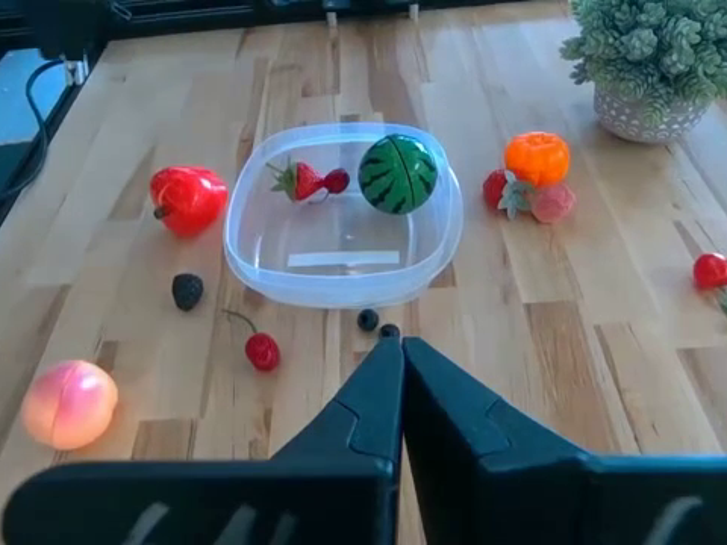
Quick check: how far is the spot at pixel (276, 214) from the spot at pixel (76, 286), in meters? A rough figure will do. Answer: 0.17
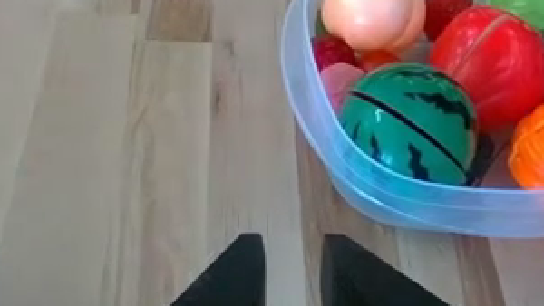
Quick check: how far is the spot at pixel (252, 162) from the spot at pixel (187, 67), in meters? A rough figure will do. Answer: 0.07
